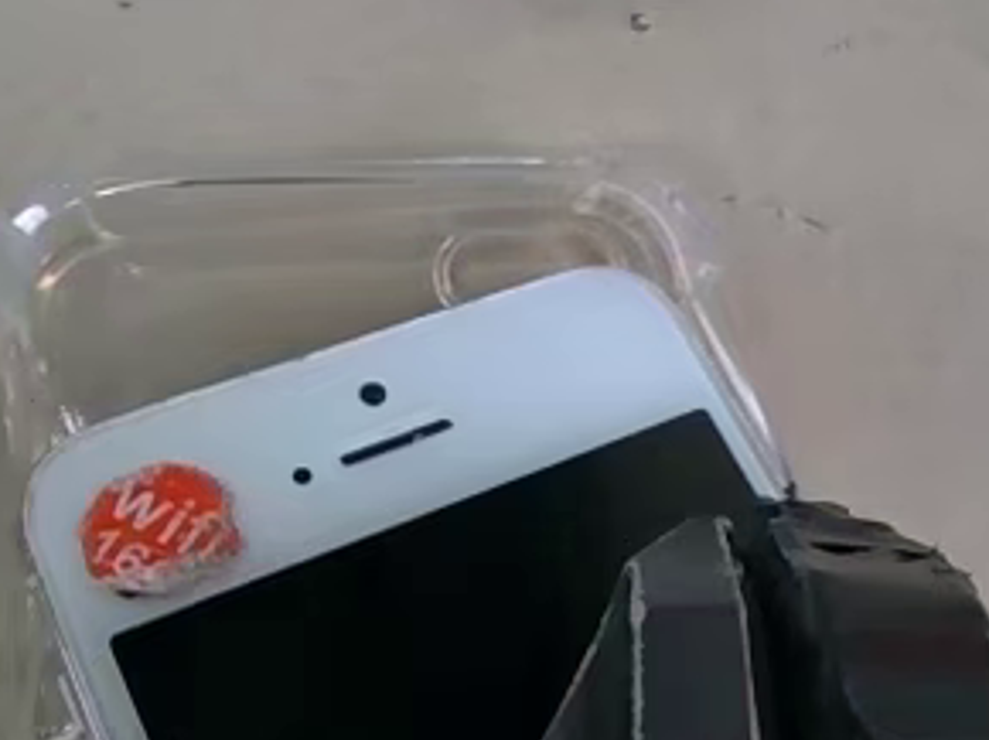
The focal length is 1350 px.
The red sticker at (158, 523) has a width of 0.4 in.
